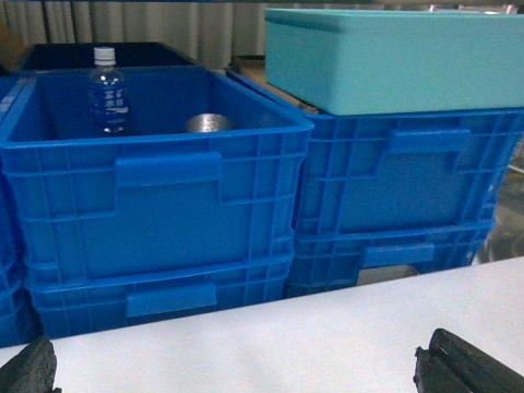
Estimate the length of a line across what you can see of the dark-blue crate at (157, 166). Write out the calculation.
True size ≈ 29.6 cm
Edge pixels: (11, 186), (306, 146)
Apparent size = √((306 − 11)² + (186 − 146)²) = 298 px
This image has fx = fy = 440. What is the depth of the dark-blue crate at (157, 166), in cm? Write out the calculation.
Depth = focal length × true size / apparent size = 440 × 29.6 / 298 = 43.7 cm
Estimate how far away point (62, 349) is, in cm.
46.0
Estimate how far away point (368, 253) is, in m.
0.588
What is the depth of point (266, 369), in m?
0.444
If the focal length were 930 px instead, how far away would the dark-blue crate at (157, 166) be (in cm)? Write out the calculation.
Depth = focal length × true size / apparent size = 930 × 29.6 / 298 = 92.4 cm
